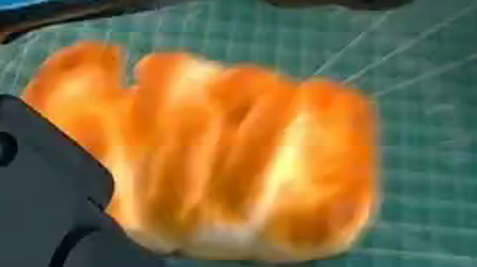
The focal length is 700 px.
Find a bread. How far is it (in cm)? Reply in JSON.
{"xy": [241, 161], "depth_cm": 20.1}
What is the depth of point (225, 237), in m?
0.20
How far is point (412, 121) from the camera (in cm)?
25.6
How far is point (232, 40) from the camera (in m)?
0.27
